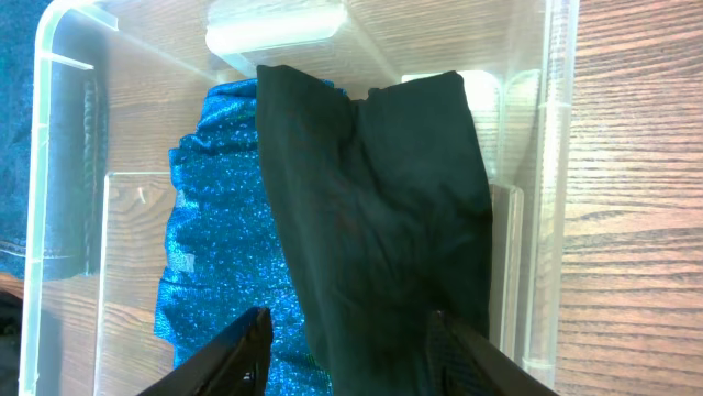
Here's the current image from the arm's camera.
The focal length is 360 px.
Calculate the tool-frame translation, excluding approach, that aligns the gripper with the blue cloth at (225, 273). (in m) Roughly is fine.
To center the blue cloth at (225, 273) on the tool axis, the gripper moves 0.08 m to the left and 0.07 m down.
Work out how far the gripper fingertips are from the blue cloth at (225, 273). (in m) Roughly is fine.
The distance from the fingertips to the blue cloth at (225, 273) is 0.16 m.
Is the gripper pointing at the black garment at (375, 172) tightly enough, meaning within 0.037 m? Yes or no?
Yes
